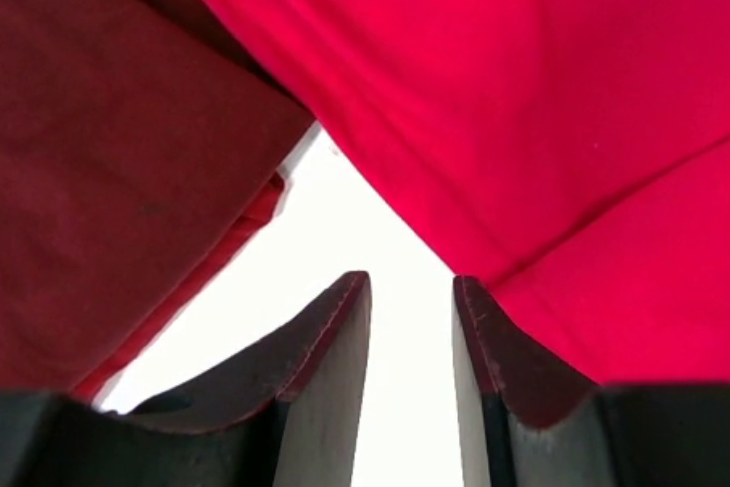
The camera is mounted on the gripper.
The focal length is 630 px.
Counting only the direction the gripper points, the red cloth at column 630, row 55 is ahead of the jaw tips by 106 mm.
For alignment with the red cloth at column 630, row 55, the direction of travel is right.
The lateral move that lines the hand up with the maroon cloth at column 105, row 139 is 111 mm left.
The fingertips would draw level with the maroon cloth at column 105, row 139 after a forward move of 78 mm.
